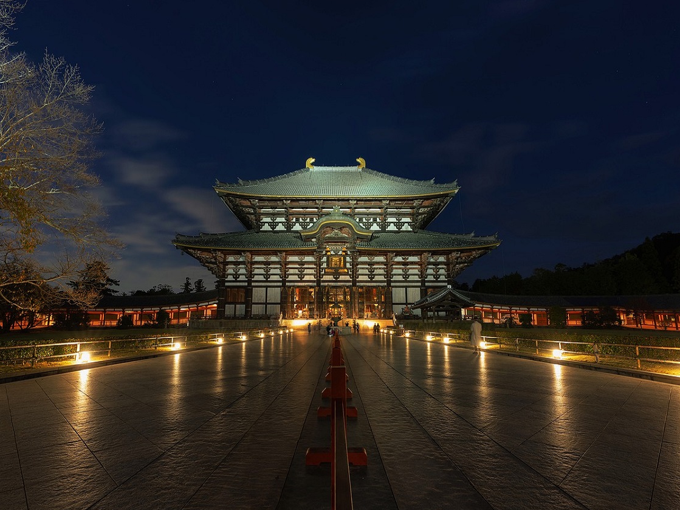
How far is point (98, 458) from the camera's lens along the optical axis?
3.73 metres

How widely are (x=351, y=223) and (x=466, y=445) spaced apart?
31.9 meters

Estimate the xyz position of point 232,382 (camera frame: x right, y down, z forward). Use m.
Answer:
(-2.51, 2.96, 8.30)

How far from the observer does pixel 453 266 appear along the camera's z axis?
3724cm

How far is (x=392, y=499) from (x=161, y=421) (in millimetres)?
3758

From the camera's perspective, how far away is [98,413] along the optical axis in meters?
5.58

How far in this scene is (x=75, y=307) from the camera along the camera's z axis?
37704 millimetres

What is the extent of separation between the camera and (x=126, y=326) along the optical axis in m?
36.8

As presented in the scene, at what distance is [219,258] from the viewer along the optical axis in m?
36.4

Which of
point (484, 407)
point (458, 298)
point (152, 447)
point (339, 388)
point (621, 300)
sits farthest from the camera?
point (621, 300)

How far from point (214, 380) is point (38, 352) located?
7.00 meters

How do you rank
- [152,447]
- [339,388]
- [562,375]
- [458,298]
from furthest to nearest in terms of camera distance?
[458,298] > [562,375] > [152,447] > [339,388]

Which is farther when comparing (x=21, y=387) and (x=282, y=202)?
(x=282, y=202)

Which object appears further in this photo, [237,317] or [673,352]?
[237,317]

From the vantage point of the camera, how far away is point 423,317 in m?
32.6

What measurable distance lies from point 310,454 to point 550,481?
7.19ft

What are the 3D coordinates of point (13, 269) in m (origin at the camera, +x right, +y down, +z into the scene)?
(-9.83, 0.44, 10.80)

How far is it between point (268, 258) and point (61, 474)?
34.4 meters

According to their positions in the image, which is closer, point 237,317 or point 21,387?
point 21,387

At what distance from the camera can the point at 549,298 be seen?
132 ft

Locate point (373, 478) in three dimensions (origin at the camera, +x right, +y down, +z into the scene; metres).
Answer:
(0.30, 2.03, 3.21)

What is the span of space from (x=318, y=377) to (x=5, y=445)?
5904mm

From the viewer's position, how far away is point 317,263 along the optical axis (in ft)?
121
